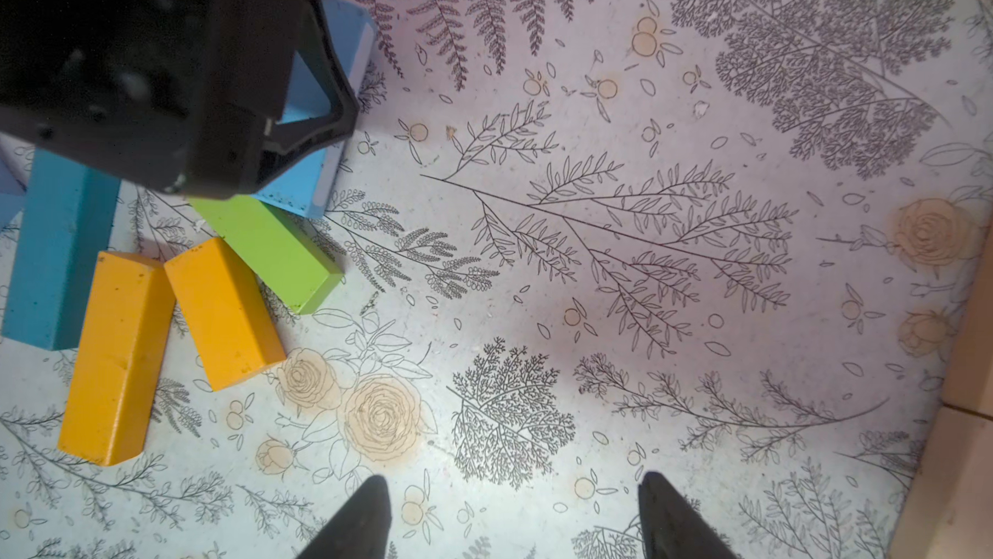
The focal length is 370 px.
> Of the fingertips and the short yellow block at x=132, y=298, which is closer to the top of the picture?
The short yellow block at x=132, y=298
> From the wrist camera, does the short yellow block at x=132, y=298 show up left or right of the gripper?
Left
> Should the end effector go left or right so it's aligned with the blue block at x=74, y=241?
Left
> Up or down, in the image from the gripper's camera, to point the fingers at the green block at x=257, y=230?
Up
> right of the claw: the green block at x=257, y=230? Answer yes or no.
No
